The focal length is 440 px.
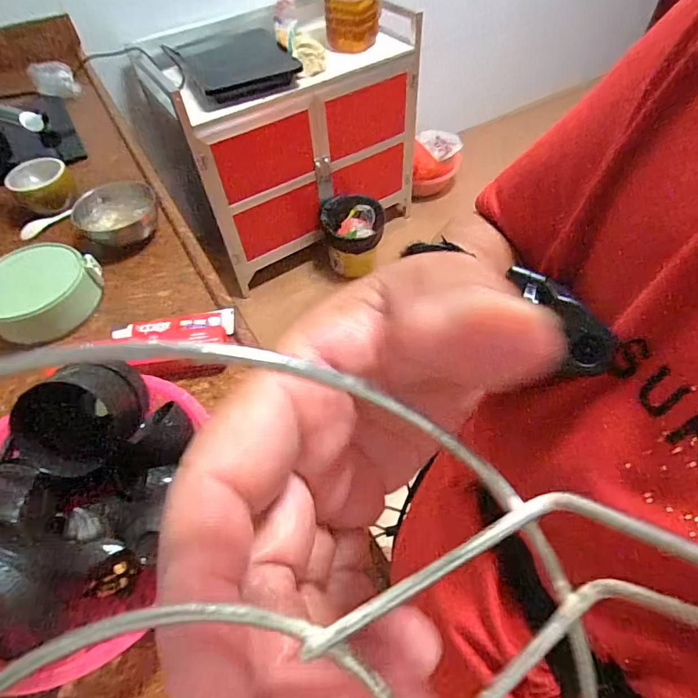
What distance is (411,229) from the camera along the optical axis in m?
1.852

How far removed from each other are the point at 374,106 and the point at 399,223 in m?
0.511

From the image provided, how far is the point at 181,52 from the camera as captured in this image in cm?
129.6

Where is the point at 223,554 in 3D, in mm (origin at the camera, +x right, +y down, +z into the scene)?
(-22, 35, 79)

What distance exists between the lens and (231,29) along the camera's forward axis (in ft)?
4.094

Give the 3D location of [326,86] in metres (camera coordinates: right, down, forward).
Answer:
(-0.063, -0.734, 1.202)

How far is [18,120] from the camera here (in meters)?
0.669

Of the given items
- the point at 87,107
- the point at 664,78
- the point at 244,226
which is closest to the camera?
the point at 664,78

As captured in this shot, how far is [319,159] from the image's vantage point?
136.5cm

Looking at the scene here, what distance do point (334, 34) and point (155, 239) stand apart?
899 mm

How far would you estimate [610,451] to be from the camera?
171 mm

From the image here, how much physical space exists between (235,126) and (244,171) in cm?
13.9

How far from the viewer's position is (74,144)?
46.25 inches

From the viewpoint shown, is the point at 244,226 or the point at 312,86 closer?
the point at 312,86

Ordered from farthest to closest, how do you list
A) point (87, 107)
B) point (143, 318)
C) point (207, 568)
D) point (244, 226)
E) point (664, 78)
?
point (244, 226), point (87, 107), point (143, 318), point (664, 78), point (207, 568)

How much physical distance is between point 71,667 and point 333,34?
1432mm

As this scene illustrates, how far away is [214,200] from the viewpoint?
4.199 feet

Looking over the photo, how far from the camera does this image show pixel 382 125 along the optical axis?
1437mm

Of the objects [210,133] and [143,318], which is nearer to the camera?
[143,318]

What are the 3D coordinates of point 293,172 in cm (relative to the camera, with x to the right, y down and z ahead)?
(-17.4, -55.1, 135.0)

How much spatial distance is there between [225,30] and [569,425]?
4.952 feet

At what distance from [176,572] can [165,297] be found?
636mm

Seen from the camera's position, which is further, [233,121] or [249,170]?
[249,170]
